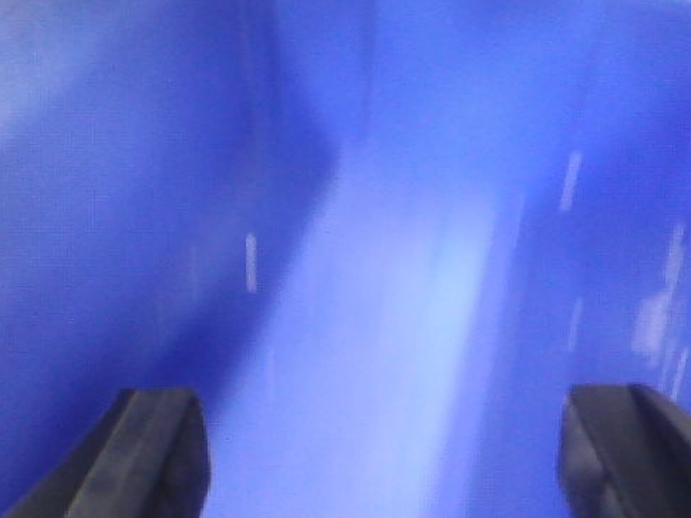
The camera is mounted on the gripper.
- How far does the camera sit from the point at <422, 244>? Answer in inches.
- approximately 18.2 inches
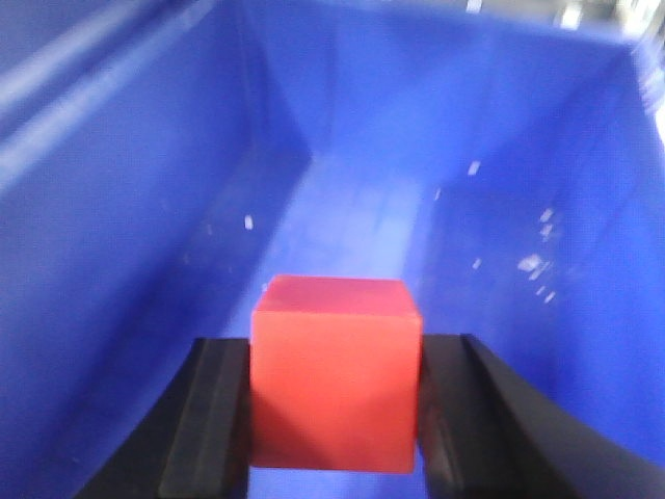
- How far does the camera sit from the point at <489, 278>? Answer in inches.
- approximately 16.7 inches
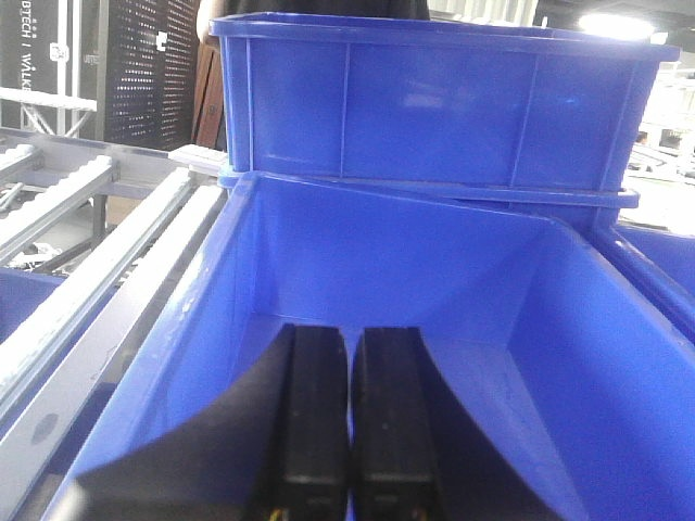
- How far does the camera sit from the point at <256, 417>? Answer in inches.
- approximately 3.2 inches
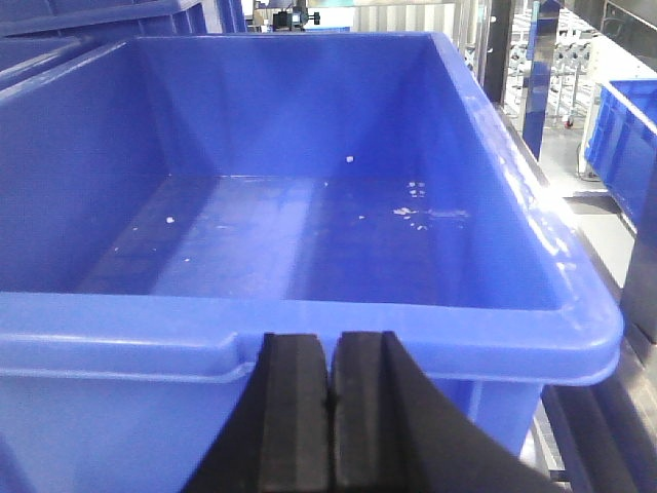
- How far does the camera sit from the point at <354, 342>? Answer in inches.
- approximately 4.1 inches
